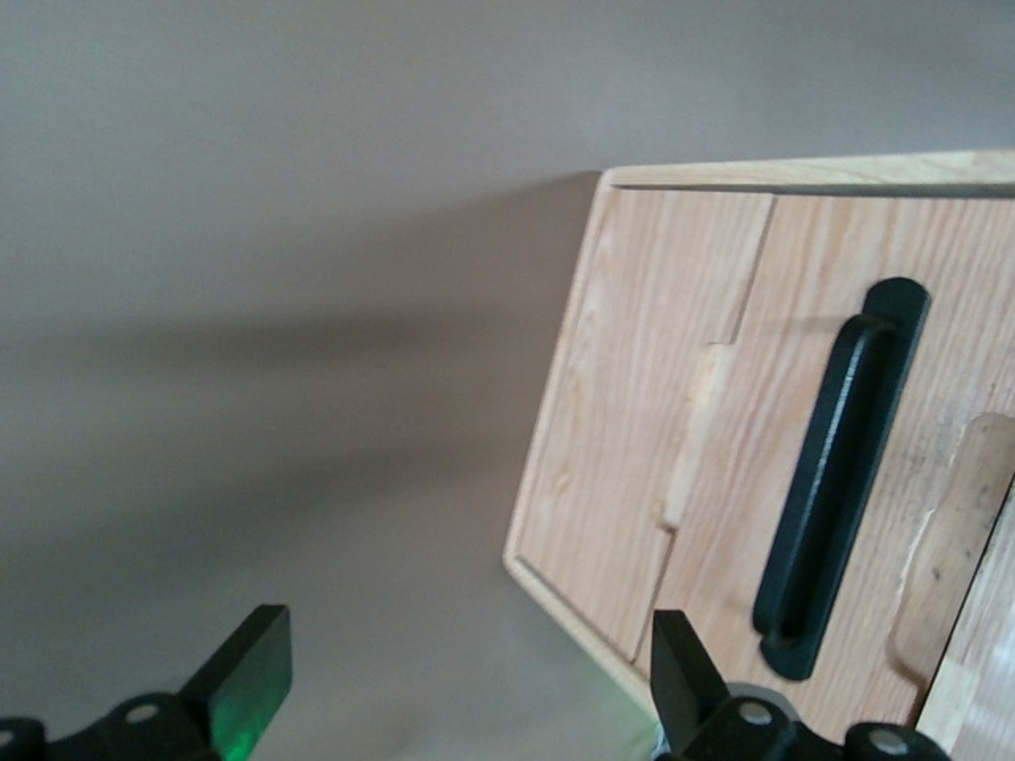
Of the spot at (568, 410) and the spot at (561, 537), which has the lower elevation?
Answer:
The spot at (568, 410)
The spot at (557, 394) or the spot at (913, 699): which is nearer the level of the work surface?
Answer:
The spot at (557, 394)
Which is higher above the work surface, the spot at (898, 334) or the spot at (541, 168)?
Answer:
The spot at (898, 334)
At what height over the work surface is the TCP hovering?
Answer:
0.269 metres
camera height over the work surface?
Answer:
0.393 metres
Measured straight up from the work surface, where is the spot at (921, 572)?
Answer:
0.295 metres
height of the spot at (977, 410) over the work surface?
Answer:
0.293 metres
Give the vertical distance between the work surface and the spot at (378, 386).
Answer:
0.000 metres
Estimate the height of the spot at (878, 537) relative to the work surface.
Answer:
0.275 metres
